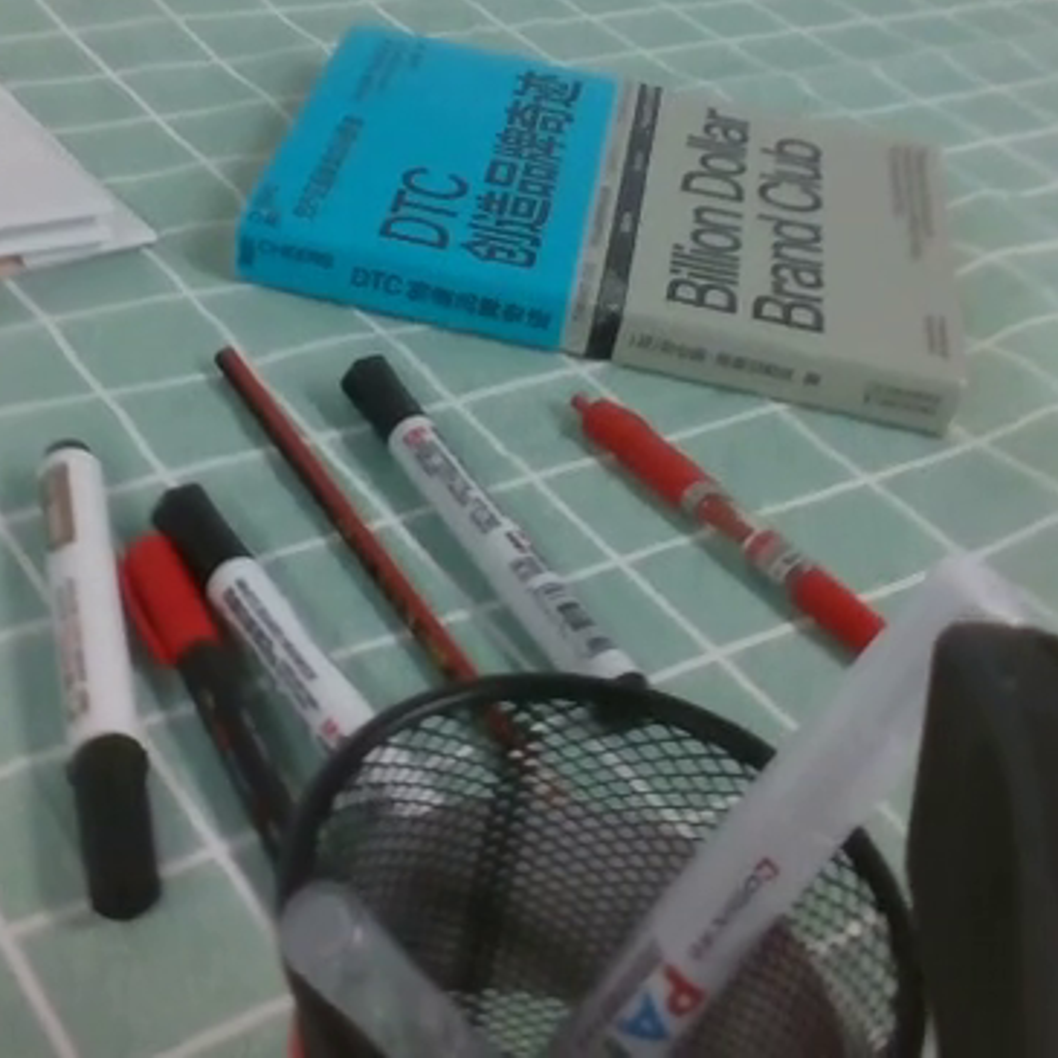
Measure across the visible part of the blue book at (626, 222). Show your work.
Actual size ≈ 21.1 cm
Opposite edges: (280, 149), (955, 292)
Apparent size = √((955 - 280)² + (292 - 149)²) = 690 px
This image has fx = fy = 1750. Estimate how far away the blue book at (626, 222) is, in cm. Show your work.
Depth = focal length · actual size / apparent size = 1750 · 21.1 / 690 = 53.5 cm
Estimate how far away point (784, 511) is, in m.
0.461
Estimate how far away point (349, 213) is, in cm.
52.1
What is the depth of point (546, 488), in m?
0.455
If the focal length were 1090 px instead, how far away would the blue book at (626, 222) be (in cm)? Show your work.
Depth = focal length · actual size / apparent size = 1090 · 21.1 / 690 = 33.3 cm
